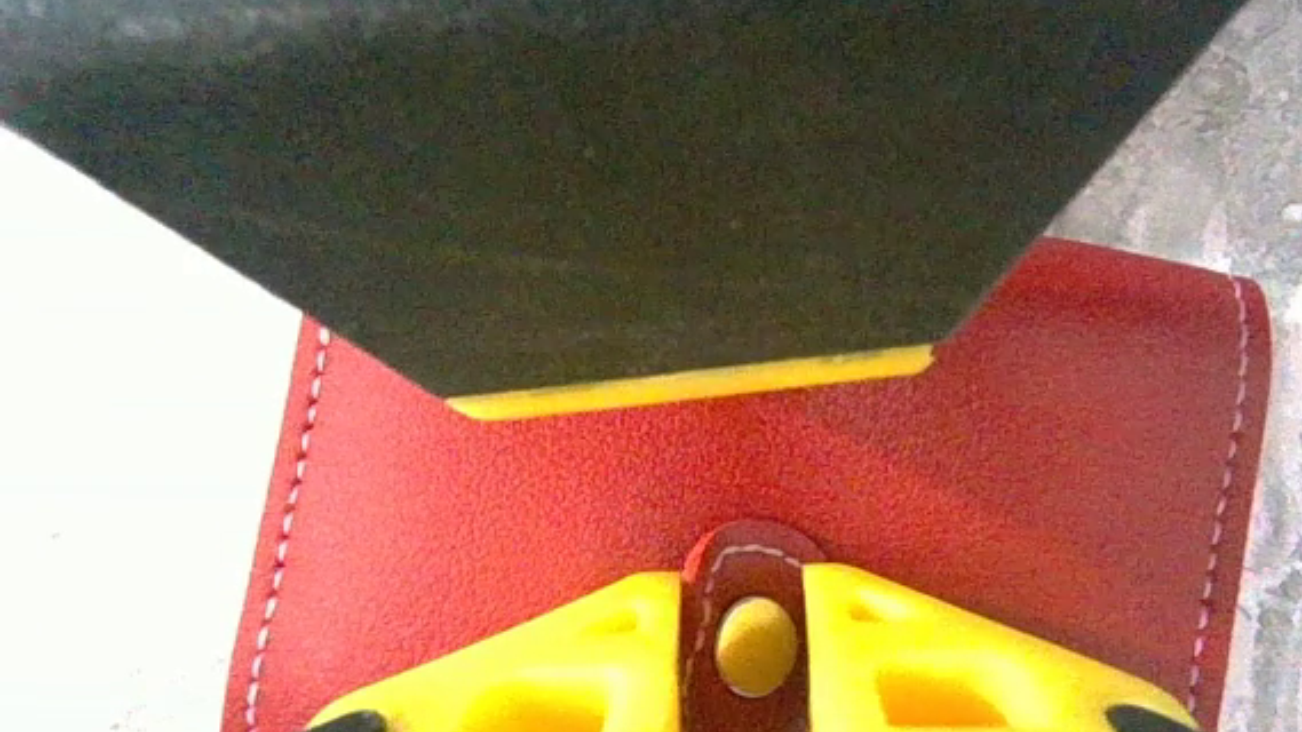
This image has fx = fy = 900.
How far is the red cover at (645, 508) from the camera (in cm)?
10.0
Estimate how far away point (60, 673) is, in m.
0.113
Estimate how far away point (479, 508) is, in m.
0.098
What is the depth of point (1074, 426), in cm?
9.9
